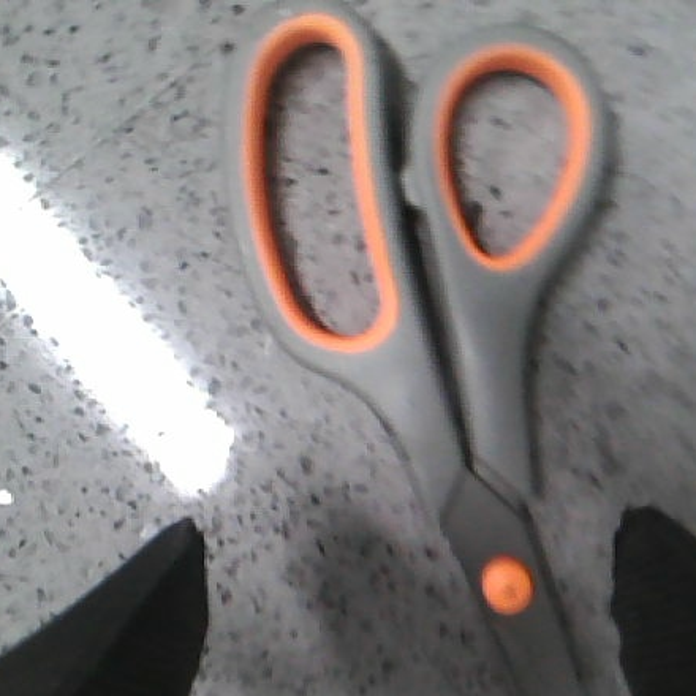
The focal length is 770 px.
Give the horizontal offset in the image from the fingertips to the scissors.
0.3 centimeters to the right
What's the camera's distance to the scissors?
15.5 centimeters
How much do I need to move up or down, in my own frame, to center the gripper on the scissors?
1.6 centimeters up
